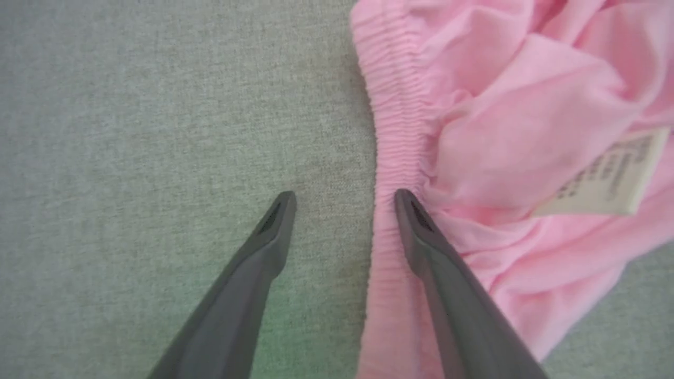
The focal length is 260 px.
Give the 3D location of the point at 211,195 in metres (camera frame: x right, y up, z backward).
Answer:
(-0.051, -0.007, -0.106)

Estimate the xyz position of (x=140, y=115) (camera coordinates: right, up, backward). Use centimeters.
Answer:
(-8.8, 2.9, -11.4)

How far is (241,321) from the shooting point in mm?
62

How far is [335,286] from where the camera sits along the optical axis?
0.326 feet

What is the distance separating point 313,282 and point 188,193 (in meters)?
0.064

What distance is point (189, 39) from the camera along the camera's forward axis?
0.389 feet

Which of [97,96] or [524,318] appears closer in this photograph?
[524,318]

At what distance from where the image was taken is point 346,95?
4.35 inches

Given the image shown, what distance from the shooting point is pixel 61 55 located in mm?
123

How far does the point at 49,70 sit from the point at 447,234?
0.205 metres

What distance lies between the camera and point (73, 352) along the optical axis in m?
0.098

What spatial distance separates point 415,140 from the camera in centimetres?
10.5

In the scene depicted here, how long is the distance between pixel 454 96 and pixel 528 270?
7.4cm

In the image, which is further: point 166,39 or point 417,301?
point 166,39

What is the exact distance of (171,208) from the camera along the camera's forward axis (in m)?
0.106

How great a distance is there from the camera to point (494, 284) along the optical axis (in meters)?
0.094

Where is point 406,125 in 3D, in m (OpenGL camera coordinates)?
(0.030, 0.022, -0.106)

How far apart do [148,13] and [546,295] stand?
216mm

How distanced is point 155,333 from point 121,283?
0.082 ft

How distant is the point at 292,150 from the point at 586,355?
144mm
